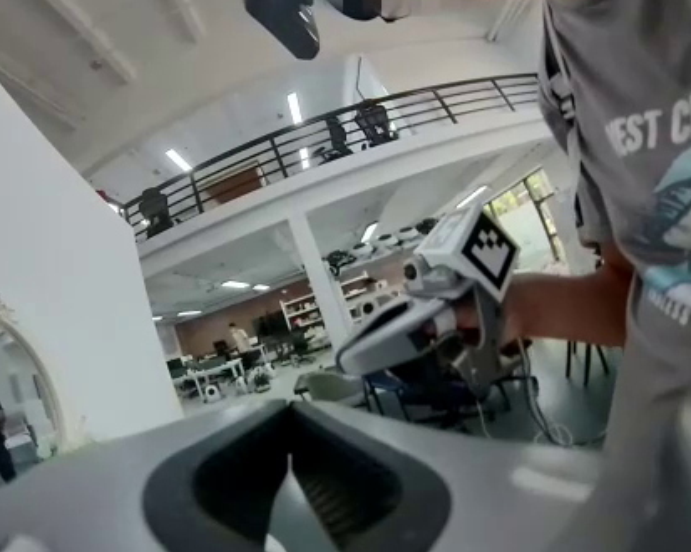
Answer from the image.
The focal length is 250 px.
- The spot at pixel [59, 255] — depth?
(a) 0.55 m (b) 0.96 m
- (a) 0.55 m
- Estimate the depth separation of the spot at pixel [482, 158] relative to the spot at pixel [327, 179].
(a) 0.94 m (b) 0.59 m (c) 1.50 m
- (b) 0.59 m
- Find the depth of the spot at pixel [452, 131].
(a) 3.39 m (b) 2.34 m
- (a) 3.39 m
- how far is the spot at pixel [405, 173] from the spot at pixel [59, 255] in real life
(a) 2.11 m (b) 3.61 m (c) 6.16 m (d) 1.24 m
- (b) 3.61 m
- How far into the scene is the spot at pixel [405, 173], counting from the camera?
(a) 7.14 m (b) 3.35 m
- (b) 3.35 m
- How far is the spot at pixel [338, 256] away from the spot at pixel [482, 158]?
(a) 5.60 m (b) 2.83 m
- (b) 2.83 m
- Quick sanity check: the spot at pixel [338, 256] more than 4.4 m out from the camera?
(a) No (b) Yes
- (a) No
- What's the camera's distance to the spot at pixel [213, 228]?
(a) 13.22 m (b) 6.22 m (c) 2.92 m
- (c) 2.92 m
